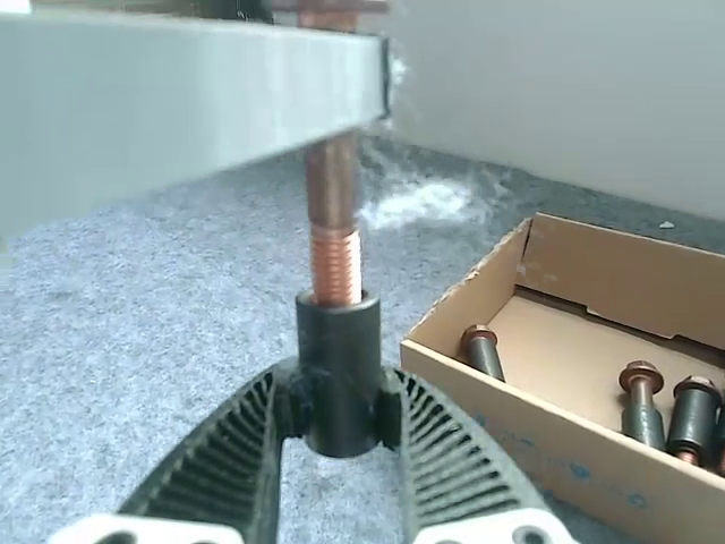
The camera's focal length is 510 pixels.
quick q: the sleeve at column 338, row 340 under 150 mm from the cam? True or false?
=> true
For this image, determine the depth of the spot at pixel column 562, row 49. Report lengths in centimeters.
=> ~44.7 cm
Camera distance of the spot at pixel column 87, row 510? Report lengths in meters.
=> ~0.239 m
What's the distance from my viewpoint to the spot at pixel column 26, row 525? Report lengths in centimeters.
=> ~23.5 cm
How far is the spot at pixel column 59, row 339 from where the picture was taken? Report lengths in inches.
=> ~13.9 in
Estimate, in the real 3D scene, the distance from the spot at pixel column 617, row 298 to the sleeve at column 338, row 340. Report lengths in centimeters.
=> ~25.8 cm
